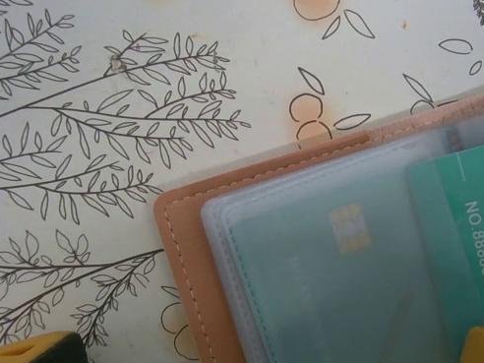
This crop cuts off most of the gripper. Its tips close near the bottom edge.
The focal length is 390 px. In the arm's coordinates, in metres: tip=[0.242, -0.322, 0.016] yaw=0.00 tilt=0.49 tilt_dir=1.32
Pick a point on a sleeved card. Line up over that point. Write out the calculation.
Sleeved card: pixel (328, 292)
Spot straight below the gripper: (272, 349)
Gap right in the picture ≈ 0.013 m
Gap up in the picture ≈ 0.013 m
Picture right, in the arm's axes = (cos(yaw), sin(yaw)) = (cos(0.00), sin(0.00)) = (1.000, 0.000)
Picture up, in the arm's axes = (-sin(yaw), cos(yaw)) = (0.000, 1.000)
Move = gap right × picture right + gap up × picture up = 0.013 × (1.000, 0.000) + 0.013 × (0.000, 1.000) = (0.013, 0.013) m
Goal = tip + move = (0.242, -0.322) + (0.013, 0.013) = (0.255, -0.309) m
Distance to move = √(0.013² + 0.013²) = 0.018 m
Lined up already (within 0.02 m)? 0.018 < 0.02, so yes
